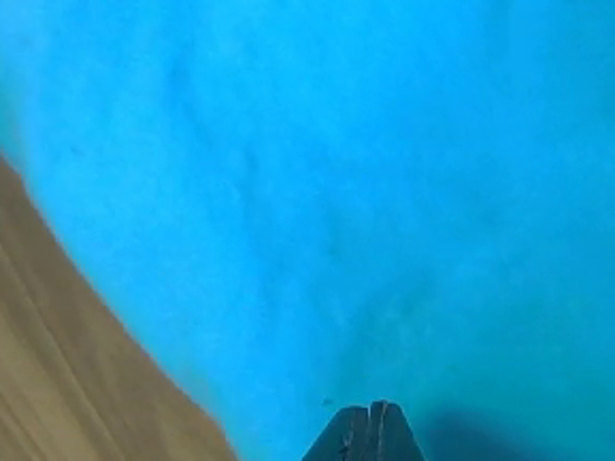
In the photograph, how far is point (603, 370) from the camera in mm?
135

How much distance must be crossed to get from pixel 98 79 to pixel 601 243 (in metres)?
0.112

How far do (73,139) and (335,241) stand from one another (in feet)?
0.215

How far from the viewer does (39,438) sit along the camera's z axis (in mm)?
261

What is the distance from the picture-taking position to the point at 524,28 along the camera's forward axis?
14.4 centimetres

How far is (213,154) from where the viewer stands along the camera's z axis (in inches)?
6.89

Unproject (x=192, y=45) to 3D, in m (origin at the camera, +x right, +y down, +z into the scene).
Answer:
(-0.023, -0.037, 0.180)

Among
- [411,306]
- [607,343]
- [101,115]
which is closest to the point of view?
[607,343]

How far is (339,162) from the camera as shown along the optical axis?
0.165 m

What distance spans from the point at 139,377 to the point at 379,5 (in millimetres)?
124

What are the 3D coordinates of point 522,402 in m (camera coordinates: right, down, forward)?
(0.038, 0.030, 0.143)

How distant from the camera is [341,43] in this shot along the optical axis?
6.50 inches

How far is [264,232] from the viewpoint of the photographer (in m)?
0.170

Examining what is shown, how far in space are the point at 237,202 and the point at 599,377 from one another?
0.078 meters

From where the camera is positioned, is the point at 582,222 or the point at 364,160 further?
the point at 364,160

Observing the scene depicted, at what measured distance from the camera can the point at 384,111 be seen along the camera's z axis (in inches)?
6.33

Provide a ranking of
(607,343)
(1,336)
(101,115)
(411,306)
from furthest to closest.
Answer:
1. (1,336)
2. (101,115)
3. (411,306)
4. (607,343)

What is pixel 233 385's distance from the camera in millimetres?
173

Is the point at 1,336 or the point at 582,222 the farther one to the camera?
the point at 1,336

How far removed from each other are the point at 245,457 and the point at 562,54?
0.341 ft

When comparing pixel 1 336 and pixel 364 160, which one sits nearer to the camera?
pixel 364 160

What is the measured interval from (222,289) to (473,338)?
0.053 metres

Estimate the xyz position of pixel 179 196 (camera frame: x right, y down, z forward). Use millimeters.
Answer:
(-26, -7, 178)
